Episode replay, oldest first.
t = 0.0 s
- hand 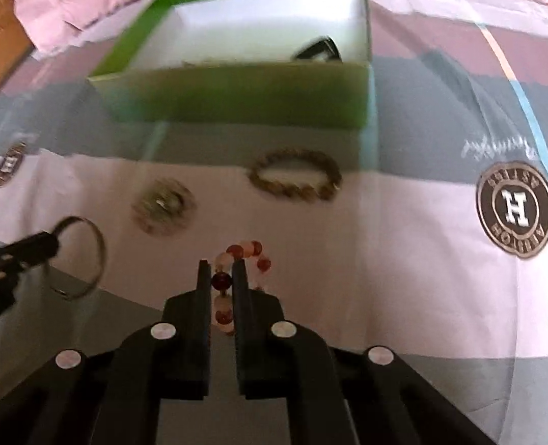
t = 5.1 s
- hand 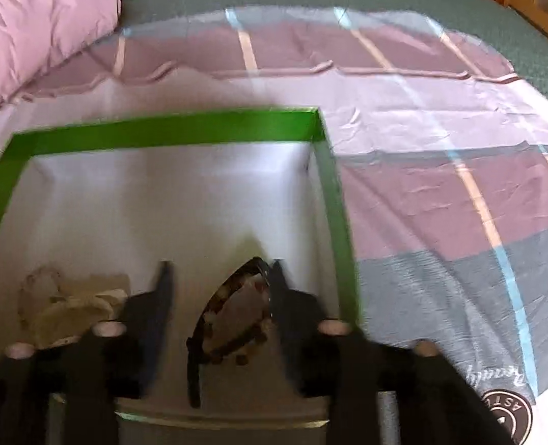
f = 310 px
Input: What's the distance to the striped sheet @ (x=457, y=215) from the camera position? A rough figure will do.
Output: 10in
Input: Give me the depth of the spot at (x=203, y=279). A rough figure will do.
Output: 9in
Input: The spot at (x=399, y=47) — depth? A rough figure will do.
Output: 17in
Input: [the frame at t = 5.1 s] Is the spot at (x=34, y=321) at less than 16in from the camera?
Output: yes
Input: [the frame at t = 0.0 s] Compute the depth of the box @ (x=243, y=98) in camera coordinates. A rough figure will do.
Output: 10in
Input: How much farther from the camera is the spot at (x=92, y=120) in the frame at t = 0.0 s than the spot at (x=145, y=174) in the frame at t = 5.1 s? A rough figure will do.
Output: 3in
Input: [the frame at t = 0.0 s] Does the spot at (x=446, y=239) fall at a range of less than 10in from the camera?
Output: yes
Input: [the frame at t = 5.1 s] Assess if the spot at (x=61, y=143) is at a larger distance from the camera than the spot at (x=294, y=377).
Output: yes
